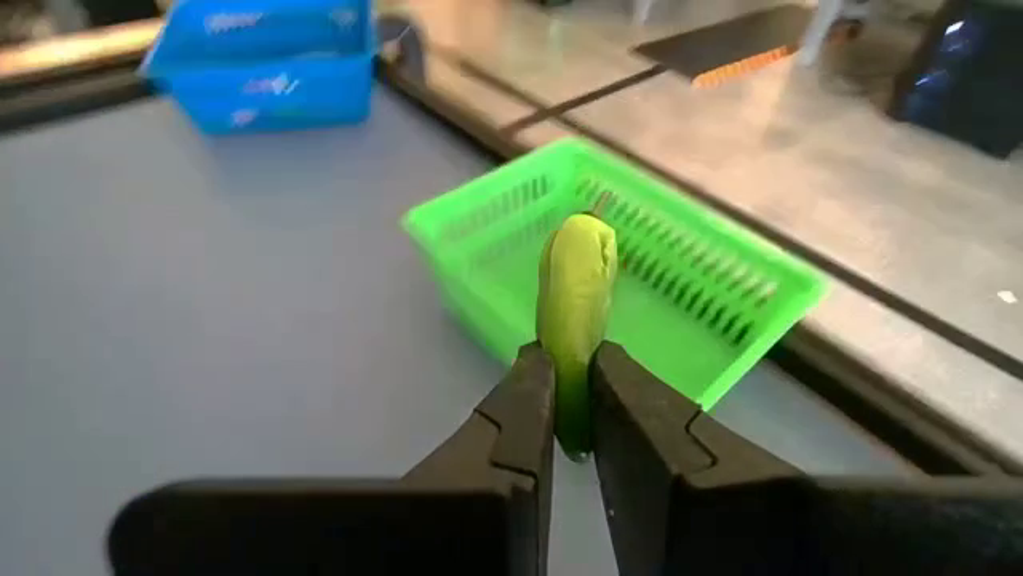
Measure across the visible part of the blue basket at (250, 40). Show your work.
Actual size ~ 15.2 cm
Opposite edges: (143, 67), (371, 67)
Apparent size = 371 - 143 = 228 px
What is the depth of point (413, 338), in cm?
26.5
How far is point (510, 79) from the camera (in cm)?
247.5
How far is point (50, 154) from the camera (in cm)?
37.6
